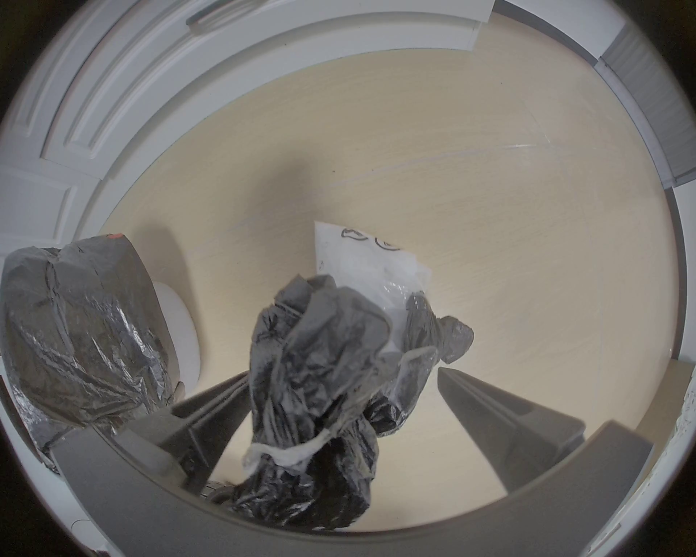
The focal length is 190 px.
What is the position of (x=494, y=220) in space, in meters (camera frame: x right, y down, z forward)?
(0.166, -0.066, 0.174)

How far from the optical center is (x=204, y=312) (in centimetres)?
21.3

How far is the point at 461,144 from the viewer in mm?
179

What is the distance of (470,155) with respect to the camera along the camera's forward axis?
0.584ft

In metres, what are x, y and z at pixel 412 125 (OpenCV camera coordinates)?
(0.081, -0.190, 0.186)

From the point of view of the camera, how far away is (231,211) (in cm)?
21.0

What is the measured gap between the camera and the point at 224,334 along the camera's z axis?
0.21 metres

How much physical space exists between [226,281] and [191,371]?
142mm

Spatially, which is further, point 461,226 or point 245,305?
point 245,305

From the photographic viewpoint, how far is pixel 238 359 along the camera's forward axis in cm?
20.4

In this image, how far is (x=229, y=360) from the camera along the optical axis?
0.21m

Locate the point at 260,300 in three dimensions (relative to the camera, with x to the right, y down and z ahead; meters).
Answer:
(-0.099, 0.024, 0.202)

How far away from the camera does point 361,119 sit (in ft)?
0.64

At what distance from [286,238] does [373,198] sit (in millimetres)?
104

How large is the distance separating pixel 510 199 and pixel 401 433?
309 millimetres

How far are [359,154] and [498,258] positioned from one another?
0.20 metres

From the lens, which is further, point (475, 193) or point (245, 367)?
point (245, 367)

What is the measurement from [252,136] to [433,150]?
24.3 centimetres

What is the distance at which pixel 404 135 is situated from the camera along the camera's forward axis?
18.7cm

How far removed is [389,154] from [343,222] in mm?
98

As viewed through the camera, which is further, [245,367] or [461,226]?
[245,367]
